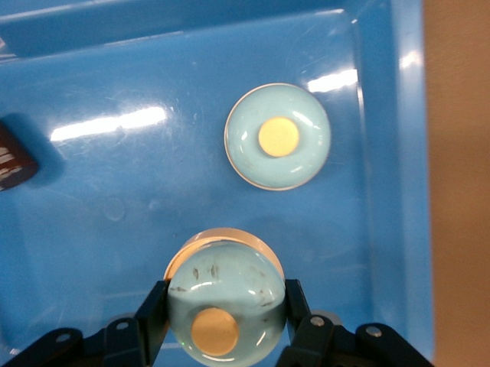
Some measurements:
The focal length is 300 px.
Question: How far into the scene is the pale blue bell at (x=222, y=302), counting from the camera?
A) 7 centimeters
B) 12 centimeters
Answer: B) 12 centimeters

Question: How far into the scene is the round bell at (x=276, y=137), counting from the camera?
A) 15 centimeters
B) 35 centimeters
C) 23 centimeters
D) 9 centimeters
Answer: A) 15 centimeters

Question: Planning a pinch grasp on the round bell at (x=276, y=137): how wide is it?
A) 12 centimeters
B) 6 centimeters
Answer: B) 6 centimeters

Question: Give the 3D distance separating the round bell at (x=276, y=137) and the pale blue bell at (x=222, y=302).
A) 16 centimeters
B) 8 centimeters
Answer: B) 8 centimeters

